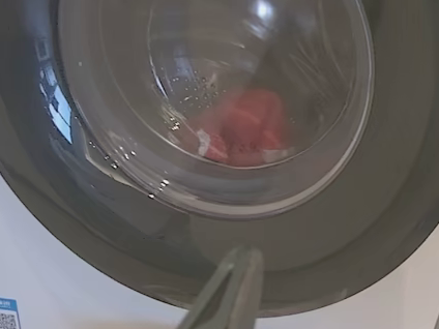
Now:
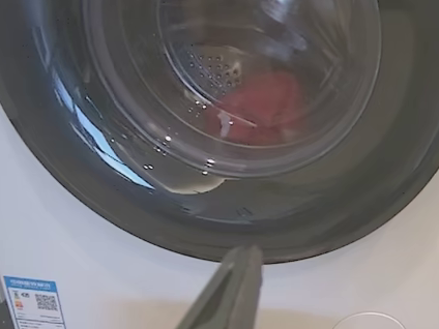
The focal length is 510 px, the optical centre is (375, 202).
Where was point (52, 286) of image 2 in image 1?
[12, 304]
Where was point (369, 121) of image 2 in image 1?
[358, 147]
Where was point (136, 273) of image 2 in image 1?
[104, 293]
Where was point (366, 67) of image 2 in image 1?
[357, 93]
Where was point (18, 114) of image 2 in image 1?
out of view
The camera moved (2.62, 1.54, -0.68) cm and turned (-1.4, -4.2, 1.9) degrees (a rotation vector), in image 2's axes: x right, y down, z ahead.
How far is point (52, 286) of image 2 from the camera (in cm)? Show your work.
Same point in image 1: (12, 304)
Lens distortion: too large to triangulate
Estimated depth ≈ 67.7 cm
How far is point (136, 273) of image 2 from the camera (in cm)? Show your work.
Same point in image 1: (104, 293)
Lens distortion: small
With the camera's turn undone = (104, 293) rotated by (1.4, 4.2, -1.9) degrees = (154, 285)
Disparity in x = 154 - 136 = 18 px
Pixels from centre = 154 - 375 = -221 px
Depth = (focal length × move right - pixels from centre × move ahead) / disparity = (510 × 2.62 - (-221) × (-0.68)) / 18 = (1336.2 - 150.28) / 18 = 1185.92 / 18 = 65.9 cm
